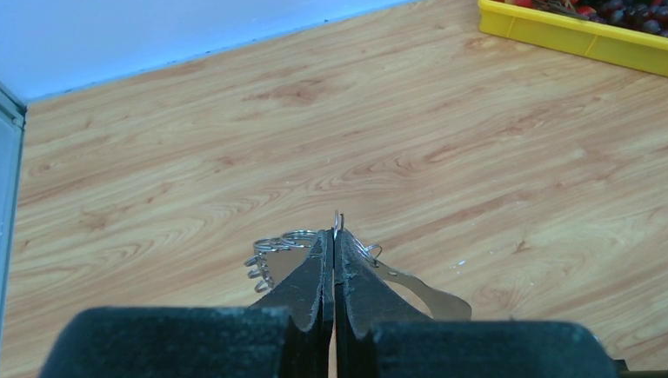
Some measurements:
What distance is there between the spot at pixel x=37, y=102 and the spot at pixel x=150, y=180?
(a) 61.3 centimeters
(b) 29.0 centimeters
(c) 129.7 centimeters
(b)

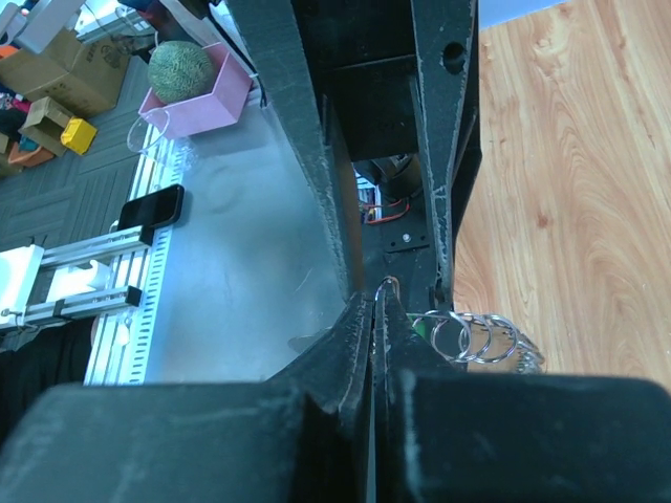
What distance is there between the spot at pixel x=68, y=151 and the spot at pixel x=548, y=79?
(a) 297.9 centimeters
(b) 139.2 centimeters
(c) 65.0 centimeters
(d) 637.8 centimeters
(a)

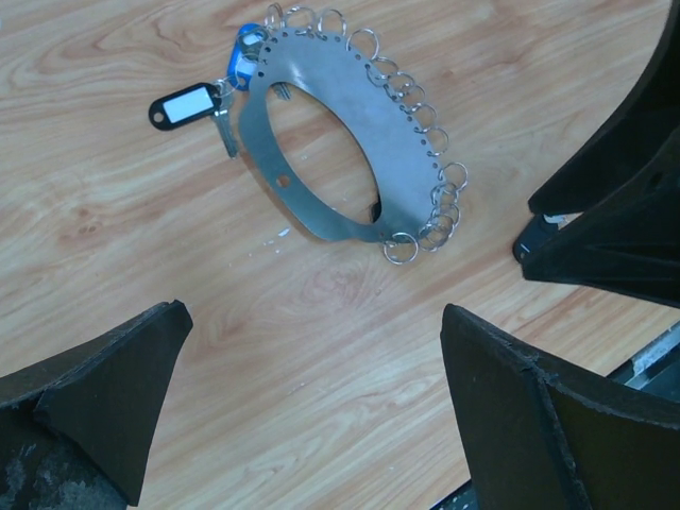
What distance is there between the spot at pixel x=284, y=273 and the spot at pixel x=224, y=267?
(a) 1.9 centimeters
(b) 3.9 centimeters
(b)

